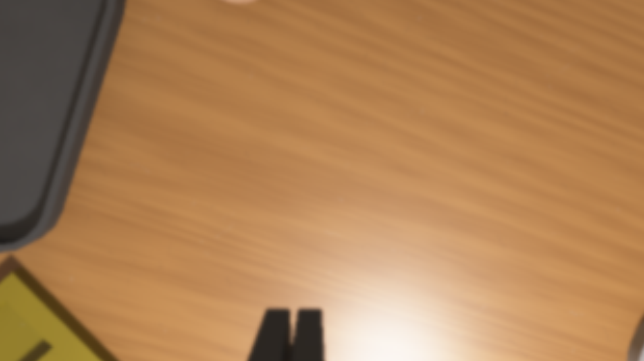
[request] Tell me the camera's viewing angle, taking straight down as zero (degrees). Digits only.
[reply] 9
